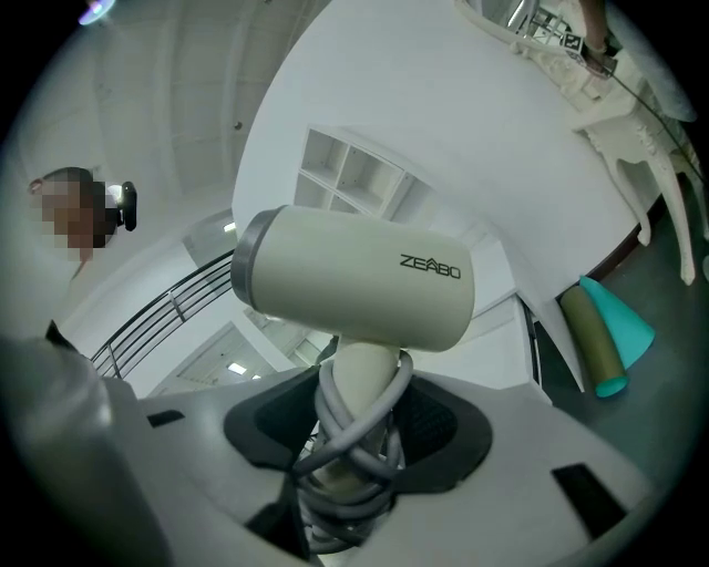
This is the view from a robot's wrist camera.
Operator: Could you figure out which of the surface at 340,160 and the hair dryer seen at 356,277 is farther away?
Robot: The more distant is the surface at 340,160.
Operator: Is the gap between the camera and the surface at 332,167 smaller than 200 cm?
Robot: Yes.
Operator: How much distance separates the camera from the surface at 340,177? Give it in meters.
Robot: It's roughly 0.847 m from the lens.
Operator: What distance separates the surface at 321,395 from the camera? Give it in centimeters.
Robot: Estimated at 8.2 cm.
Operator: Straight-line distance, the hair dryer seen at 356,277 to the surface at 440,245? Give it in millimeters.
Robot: It comes to 52 mm.
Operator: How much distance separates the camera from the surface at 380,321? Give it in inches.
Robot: Maybe 3.2 in.
